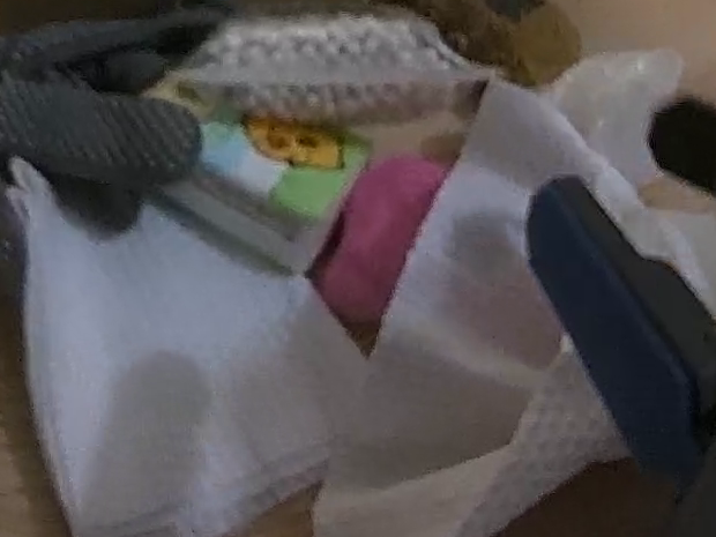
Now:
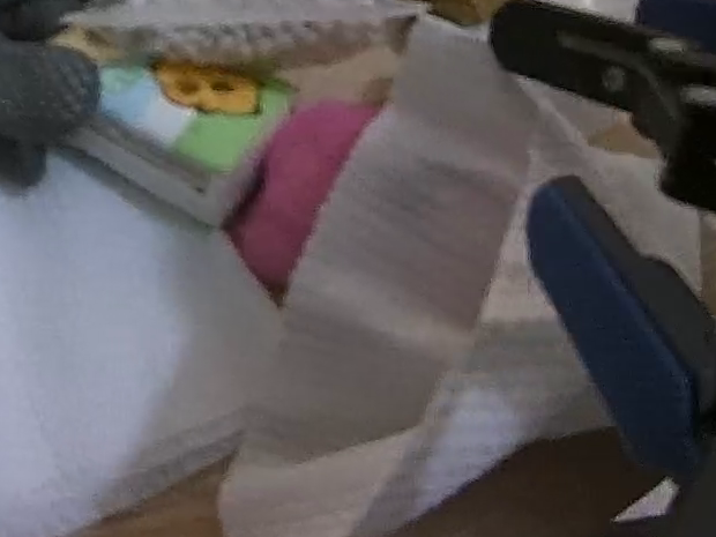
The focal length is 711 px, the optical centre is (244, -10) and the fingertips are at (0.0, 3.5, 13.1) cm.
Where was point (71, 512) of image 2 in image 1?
out of view
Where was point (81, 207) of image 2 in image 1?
[172, 252]
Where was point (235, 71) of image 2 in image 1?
[316, 127]
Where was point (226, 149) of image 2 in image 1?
[317, 201]
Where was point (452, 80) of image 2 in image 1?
[520, 139]
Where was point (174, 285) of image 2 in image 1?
[263, 326]
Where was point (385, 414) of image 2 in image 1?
[467, 439]
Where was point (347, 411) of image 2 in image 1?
[429, 438]
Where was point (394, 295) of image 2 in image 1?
[473, 332]
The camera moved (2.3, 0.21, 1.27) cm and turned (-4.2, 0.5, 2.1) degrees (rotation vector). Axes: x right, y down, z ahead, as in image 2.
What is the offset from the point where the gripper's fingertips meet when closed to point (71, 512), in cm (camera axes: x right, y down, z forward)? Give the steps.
In image 1: out of view, so can't triangulate
Estimated depth ≈ 11.6 cm
Right of the camera ≈ -3.6 cm
Down from the camera ≈ 11.0 cm
Offset = (right, down, depth) - fingertips = (-3.6, 11.0, 11.6) - (0.0, 3.5, 13.1) = (-3.6, 7.5, -1.5) cm
Would closing now pinch that exact spot? no
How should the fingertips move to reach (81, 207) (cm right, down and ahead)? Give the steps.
In image 1: (172, 252)
Lens distortion: small
Without the rotation = (172, 252) rotated by (4.2, -0.5, -2.1) degrees = (176, 197)
Shift in x = 176 - 81 = 95 px
Pixels from centre = 176 - 244 = -68 px
Depth = (focal length * move right - pixels from centre * move ahead) / shift = (711 * 2.3 - (-68) * 1.27) / 95 = (1635.3 - (-86.36)) / 95 = 1721.66 / 95 = 18.1 cm
Right of the camera ≈ -4.4 cm
Down from the camera ≈ 5.9 cm
Offset = (right, down, depth) - fingertips = (-4.4, 5.9, 18.1) - (0.0, 3.5, 13.1) = (-4.4, 2.4, 5.0) cm
Would closing now pinch that exact spot? no
